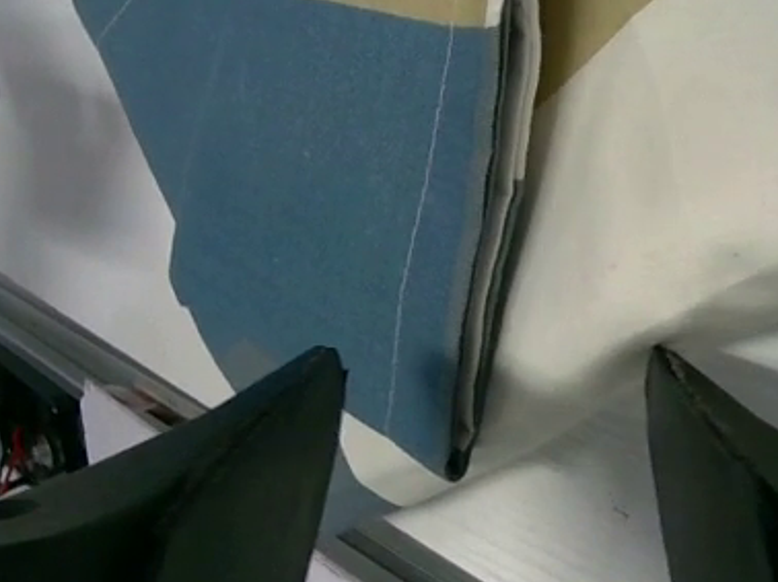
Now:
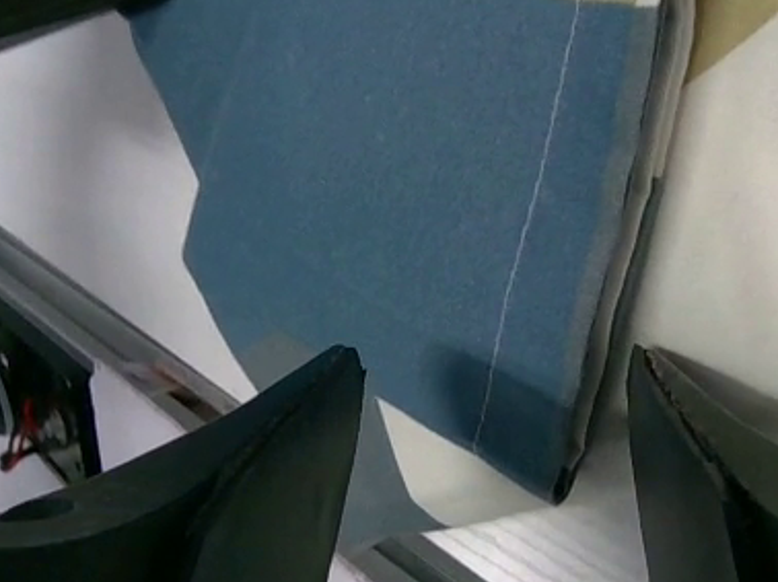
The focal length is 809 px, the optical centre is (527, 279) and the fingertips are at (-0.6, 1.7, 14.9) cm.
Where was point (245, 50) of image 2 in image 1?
[202, 85]
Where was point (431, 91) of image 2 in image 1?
[344, 112]
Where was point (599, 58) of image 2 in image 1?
[466, 75]
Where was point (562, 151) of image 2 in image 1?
[441, 158]
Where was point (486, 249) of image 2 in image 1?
[387, 249]
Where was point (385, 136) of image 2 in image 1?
[311, 154]
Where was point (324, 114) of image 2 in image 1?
[268, 135]
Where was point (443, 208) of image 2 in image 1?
[354, 215]
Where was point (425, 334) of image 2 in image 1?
[343, 329]
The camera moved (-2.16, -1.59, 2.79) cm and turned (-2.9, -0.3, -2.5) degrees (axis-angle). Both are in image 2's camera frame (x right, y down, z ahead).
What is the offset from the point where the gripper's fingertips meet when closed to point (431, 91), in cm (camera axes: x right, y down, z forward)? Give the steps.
Match in image 1: (344, 112)
Lens distortion: small
Without the rotation = (344, 112) rotated by (2.9, 0.3, 2.5) degrees = (355, 61)
Shift in x = 355 − 431 = -76 px
Pixels from centre = 355 − 527 = -172 px
Depth = (focal length × move right − pixels from centre × move ahead) / shift = (809 × (-2.16) − (-172) × 2.79) / (-76) = (-1747.44 − (-479.88)) / (-76) = -1267.56 / (-76) = 16.7 cm
Right of the camera = (x − centre x) × depth / focal length = (431 − 527) × 16.7 / 809 = -2.0 cm
Down from the camera = (y − centre y) × depth / focal length = (91 − 279) × 16.7 / 809 = -3.9 cm
Offset = (right, down, depth) − fingertips = (-2.0, -3.9, 16.7) − (-0.6, 1.7, 14.9) = (-1.4, -5.6, 1.8) cm
Between the fingers? no
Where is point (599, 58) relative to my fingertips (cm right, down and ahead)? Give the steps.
Match in image 1: (466, 75)
Lens distortion: small
Without the rotation = (466, 75) rotated by (2.9, 0.3, 2.5) degrees = (479, 29)
Shift in x = 479 − 599 = -120 px
Pixels from centre = 479 − 527 = -48 px
Depth = (focal length × move right − pixels from centre × move ahead) / shift = (809 × (-2.16) − (-48) × 2.79) / (-120) = (-1747.44 − (-133.92)) / (-120) = -1613.52 / (-120) = 13.4 cm
Right of the camera = (x − centre x) × depth / focal length = (599 − 527) × 13.4 / 809 = 1.2 cm
Down from the camera = (y − centre y) × depth / focal length = (58 − 279) × 13.4 / 809 = -3.7 cm
Offset = (right, down, depth) − fingertips = (1.2, -3.7, 13.4) − (-0.6, 1.7, 14.9) = (1.8, -5.4, -1.5) cm
Between the fingers? no
